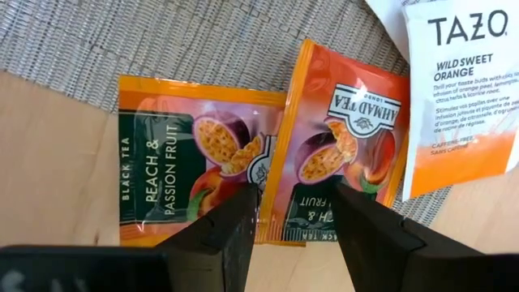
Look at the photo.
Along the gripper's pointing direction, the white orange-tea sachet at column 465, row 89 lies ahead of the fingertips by 15mm.
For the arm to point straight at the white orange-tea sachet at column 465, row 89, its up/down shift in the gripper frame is 41mm up.
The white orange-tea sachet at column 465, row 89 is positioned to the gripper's right.
